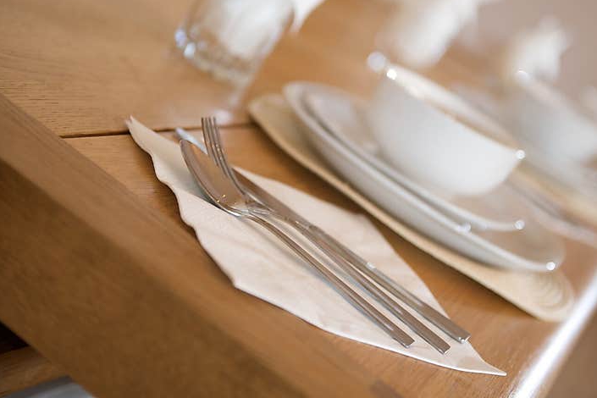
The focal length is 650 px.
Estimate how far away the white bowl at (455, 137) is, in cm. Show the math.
Edges: (373, 91), (502, 183)
Actual span ~ 12.5 cm
Span in pixels = sqrt((502 - 373)**2 + (183 - 91)**2) = 158 px
Depth = focal length * actual span / span in pixels = 650 * 12.5 / 158 = 51.4 cm
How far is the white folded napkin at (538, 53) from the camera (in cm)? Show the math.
Edges: (502, 50), (566, 50)
Actual span ~ 18.6 cm
Span in pixels = 566 - 502 = 64 px
Depth = focal length * actual span / span in pixels = 650 * 18.6 / 64 = 188.9 cm
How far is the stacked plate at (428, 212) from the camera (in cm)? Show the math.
Edges: (286, 100), (563, 254)
Actual span ~ 25.0 cm
Span in pixels = sqrt((563 - 286)**2 + (254 - 100)**2) = 317 px
Depth = focal length * actual span / span in pixels = 650 * 25.0 / 317 = 51.3 cm
